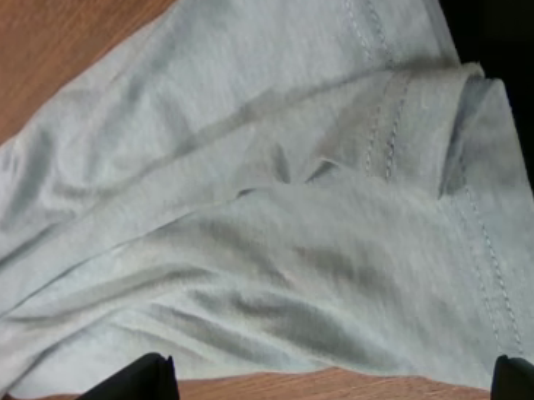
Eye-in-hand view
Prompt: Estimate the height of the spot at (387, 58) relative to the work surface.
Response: 0.6in

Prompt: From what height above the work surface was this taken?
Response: 6.5in

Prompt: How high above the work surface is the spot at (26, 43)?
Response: 0.0in

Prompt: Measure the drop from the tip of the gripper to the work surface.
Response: 3.5in

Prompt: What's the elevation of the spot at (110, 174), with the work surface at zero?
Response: 0.0in

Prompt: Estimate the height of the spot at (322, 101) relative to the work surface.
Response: 0.8in

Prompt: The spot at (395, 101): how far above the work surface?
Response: 1.1in

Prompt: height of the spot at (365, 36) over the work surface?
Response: 0.6in

